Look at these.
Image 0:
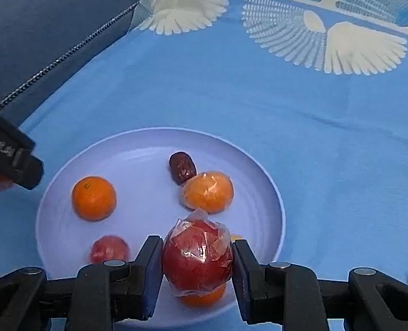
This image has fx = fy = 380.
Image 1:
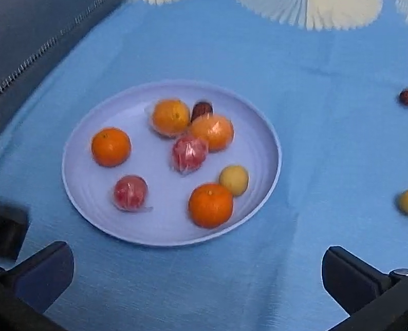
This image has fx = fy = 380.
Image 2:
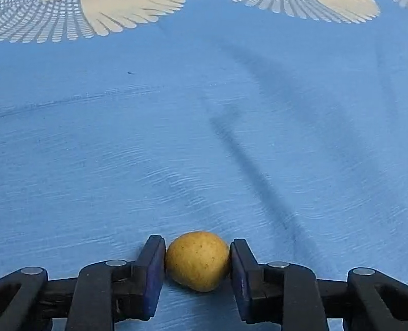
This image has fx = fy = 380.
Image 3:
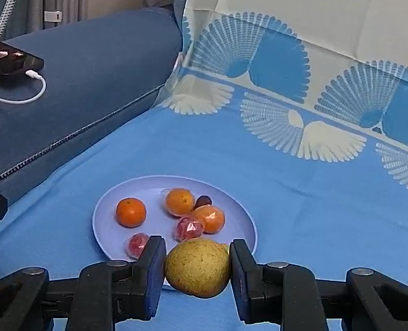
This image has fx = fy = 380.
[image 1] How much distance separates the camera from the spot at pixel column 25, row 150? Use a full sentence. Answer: The z-distance from the camera to the spot at pixel column 25, row 150 is 37.1 cm.
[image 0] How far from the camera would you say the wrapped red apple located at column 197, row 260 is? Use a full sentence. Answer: The distance from the camera to the wrapped red apple located at column 197, row 260 is 12.8 cm.
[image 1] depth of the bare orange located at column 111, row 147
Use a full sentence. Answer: The range from the camera to the bare orange located at column 111, row 147 is 34.5 cm.
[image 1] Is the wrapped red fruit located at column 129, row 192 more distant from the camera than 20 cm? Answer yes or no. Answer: yes
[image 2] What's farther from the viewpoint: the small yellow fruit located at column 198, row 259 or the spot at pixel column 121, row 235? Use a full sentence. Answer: Comparing the spot at pixel column 121, row 235 and the small yellow fruit located at column 198, row 259, the more distant object is the spot at pixel column 121, row 235.
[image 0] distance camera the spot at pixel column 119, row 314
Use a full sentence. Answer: The camera's distance to the spot at pixel column 119, row 314 comes out to 9.7 cm.
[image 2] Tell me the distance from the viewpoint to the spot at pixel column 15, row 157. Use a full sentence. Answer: Seen from the camera, the spot at pixel column 15, row 157 lies at a depth of 20.0 cm.
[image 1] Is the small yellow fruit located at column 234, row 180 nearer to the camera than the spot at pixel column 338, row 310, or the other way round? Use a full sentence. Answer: In the depth comparison of the spot at pixel column 338, row 310 and the small yellow fruit located at column 234, row 180, the closer one is the spot at pixel column 338, row 310.
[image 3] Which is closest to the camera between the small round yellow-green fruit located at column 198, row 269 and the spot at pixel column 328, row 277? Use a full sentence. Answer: Between the small round yellow-green fruit located at column 198, row 269 and the spot at pixel column 328, row 277, the one that comes first in depth is the small round yellow-green fruit located at column 198, row 269.
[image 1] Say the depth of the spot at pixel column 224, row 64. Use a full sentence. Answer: The spot at pixel column 224, row 64 is at a depth of 47.1 cm.
